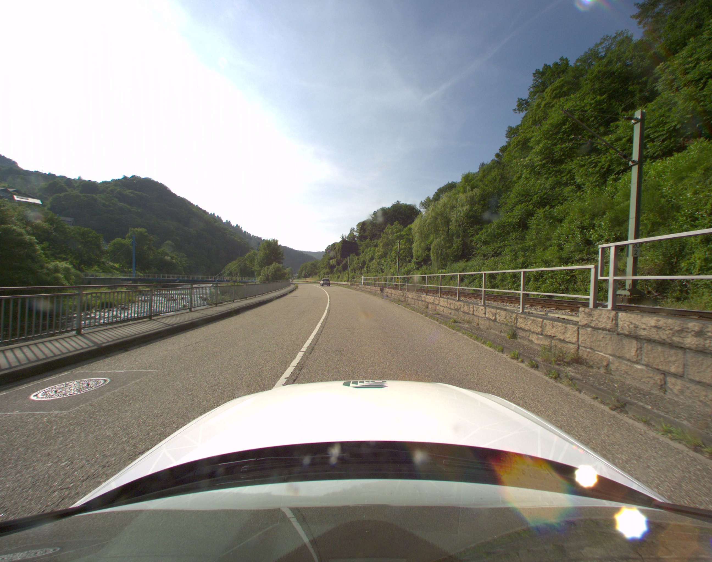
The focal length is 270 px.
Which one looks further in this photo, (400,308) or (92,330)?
(400,308)

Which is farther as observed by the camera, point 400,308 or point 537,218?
point 537,218

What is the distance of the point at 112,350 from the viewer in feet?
19.6

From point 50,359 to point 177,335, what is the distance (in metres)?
2.93

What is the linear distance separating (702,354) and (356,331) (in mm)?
6371

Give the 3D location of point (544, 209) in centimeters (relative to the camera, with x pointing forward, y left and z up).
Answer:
(2192, -1513, 565)

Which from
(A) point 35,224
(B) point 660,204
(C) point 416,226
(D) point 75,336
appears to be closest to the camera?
(D) point 75,336

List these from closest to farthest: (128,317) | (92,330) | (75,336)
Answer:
(75,336) → (92,330) → (128,317)

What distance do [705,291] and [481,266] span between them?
14.9m

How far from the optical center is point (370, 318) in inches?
414

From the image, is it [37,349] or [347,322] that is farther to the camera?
[347,322]

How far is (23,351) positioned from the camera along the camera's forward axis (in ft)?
17.0

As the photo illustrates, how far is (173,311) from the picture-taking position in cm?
1043

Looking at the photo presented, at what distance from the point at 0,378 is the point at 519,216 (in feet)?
96.7

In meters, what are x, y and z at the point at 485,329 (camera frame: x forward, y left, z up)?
(7.45, -3.47, -1.38)

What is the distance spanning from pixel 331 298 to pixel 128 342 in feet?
52.3

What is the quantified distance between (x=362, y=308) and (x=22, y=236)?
4641 centimetres

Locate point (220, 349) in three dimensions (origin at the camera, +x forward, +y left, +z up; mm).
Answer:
(6059, 3187, -1569)

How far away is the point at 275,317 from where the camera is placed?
1133cm

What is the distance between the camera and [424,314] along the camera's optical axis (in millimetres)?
11031

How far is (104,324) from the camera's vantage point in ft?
24.3

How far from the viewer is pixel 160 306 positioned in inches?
382

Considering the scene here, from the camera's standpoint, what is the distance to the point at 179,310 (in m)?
10.8
